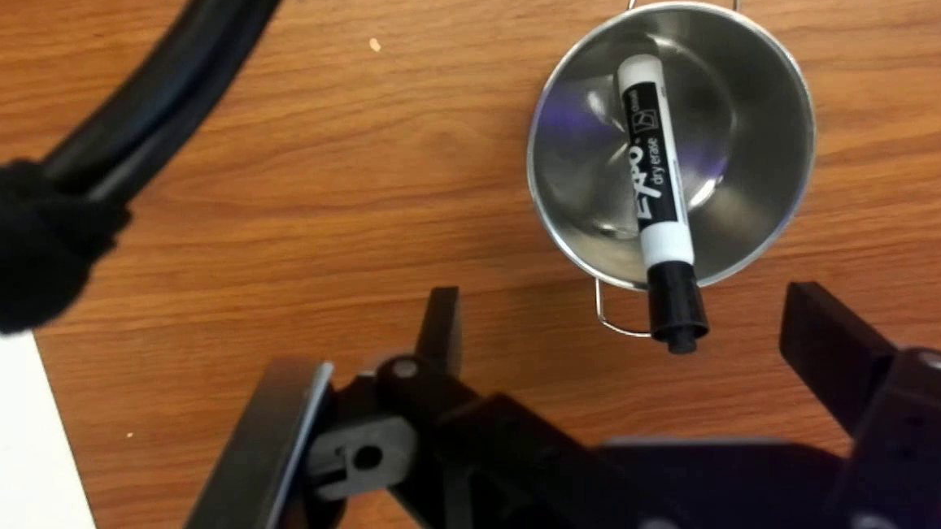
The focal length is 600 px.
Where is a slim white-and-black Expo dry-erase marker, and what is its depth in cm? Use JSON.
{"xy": [655, 155], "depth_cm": 22.7}
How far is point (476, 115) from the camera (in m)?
0.272
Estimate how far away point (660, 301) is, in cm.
20.7
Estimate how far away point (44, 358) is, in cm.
30.3
